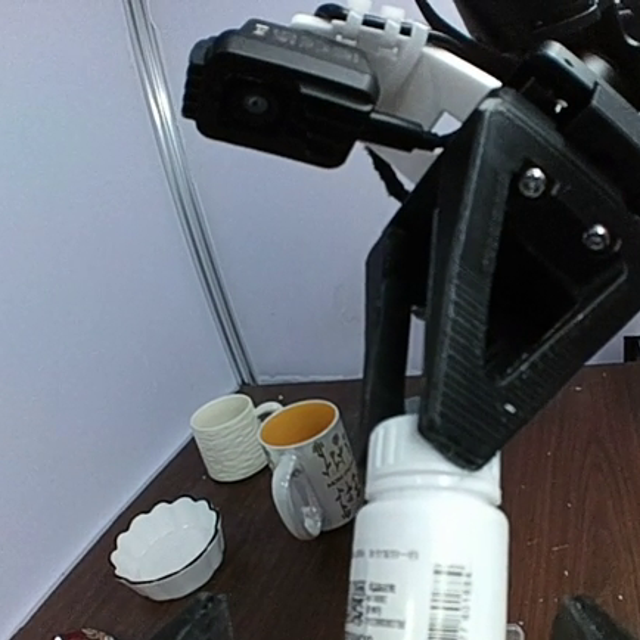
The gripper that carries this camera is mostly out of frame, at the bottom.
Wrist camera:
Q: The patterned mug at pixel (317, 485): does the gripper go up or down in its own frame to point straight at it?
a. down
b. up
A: a
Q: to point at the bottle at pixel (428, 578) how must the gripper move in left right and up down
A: right 0.006 metres / up 0.018 metres
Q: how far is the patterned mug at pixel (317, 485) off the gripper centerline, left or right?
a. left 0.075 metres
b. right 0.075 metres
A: a
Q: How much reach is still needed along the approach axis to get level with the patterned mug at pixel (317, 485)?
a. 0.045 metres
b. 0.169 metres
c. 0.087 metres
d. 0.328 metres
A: d
